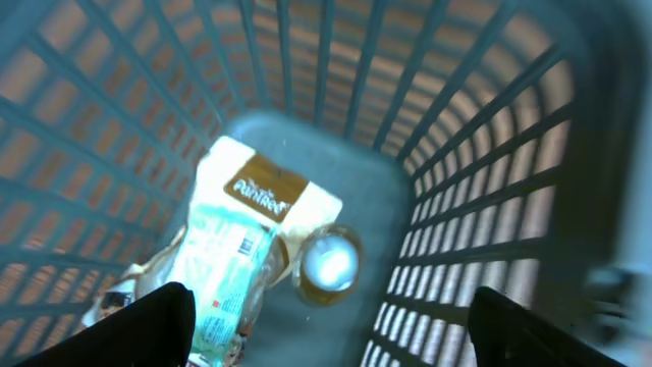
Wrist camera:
1. Would the gripper have to move left or right to meet the teal packet at (x=229, y=275)?
Left
2. What is the projected distance from the fingertips to the teal packet at (x=229, y=275) along the approach direction?
0.155 metres
